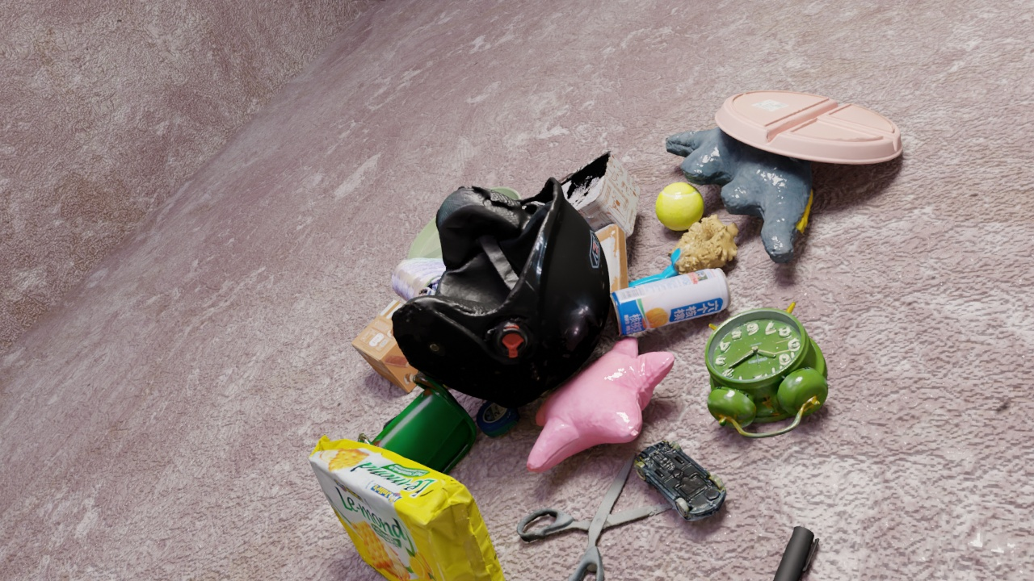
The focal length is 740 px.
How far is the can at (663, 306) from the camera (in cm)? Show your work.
Opposite edges: (616, 315), (728, 288)
Actual size ~ 13.4 cm
Size in pixels = sqrt((728 - 616)**2 + (315 - 288)**2) = 115 px
Depth = focal length * actual size / size in pixels = 740 * 13.4 / 115 = 86.2 cm
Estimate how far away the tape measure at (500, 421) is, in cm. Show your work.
Opposite edges: (475, 419), (519, 419)
Actual size ~ 5.4 cm
Size in pixels = 519 - 475 = 44 px
Depth = focal length * actual size / size in pixels = 740 * 5.4 / 44 = 90.8 cm
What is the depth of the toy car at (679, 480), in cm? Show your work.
Opposite edges: (647, 447), (714, 513)
Actual size ~ 9.1 cm
Size in pixels = sqrt((714 - 647)**2 + (513 - 447)**2) = 94 px
Depth = focal length * actual size / size in pixels = 740 * 9.1 / 94 = 71.6 cm
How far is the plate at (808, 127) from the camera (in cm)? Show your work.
Opposite edges: (715, 114), (902, 145)
Actual size ~ 24.0 cm
Size in pixels = sqrt((902 - 715)**2 + (145 - 114)**2) = 190 px
Depth = focal length * actual size / size in pixels = 740 * 24.0 / 190 = 93.5 cm
